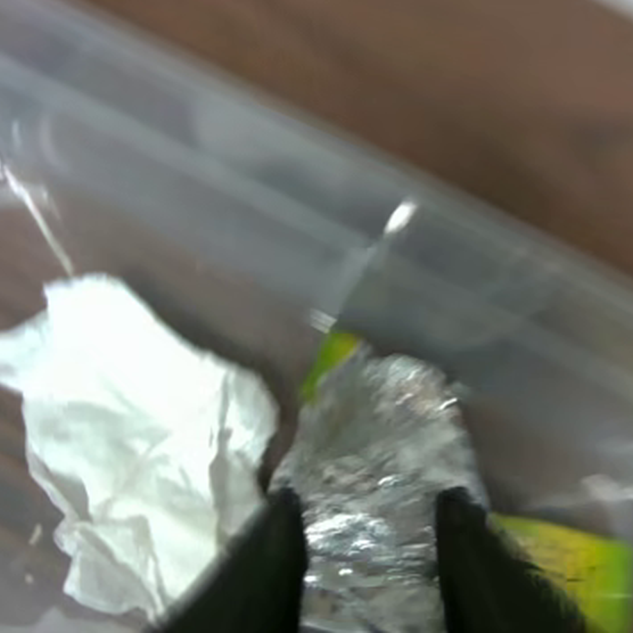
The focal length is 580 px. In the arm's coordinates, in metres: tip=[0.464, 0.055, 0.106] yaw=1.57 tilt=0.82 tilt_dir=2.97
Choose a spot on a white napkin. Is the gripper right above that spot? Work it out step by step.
White napkin: at (150, 416)
Spot straight below the gripper: (316, 521)
Gap right in the picture ≈ -0.054 m
Gap up in the picture ≈ 0.031 m
Picture right, in the arm's axes = (cos(yaw), sin(yaw)) = (cos(1.57), sin(1.57)) = (0.001, 1.000)
Picture up, in the arm's axes = (-sin(yaw), cos(yaw)) = (-1.000, 0.001)
Move = gap right × picture right + gap up × picture up = -0.054 × (0.001, 1.000) + 0.031 × (-1.000, 0.001) = (-0.031, -0.054) m
New position = tip + move = (0.464, 0.055) + (-0.031, -0.054) = (0.433, 0.001) m
Distance to move = √((-0.031)² + (-0.054)²) = 0.062 m
Lined up (within 0.02 m)? 0.062 ≥ 0.02, so no
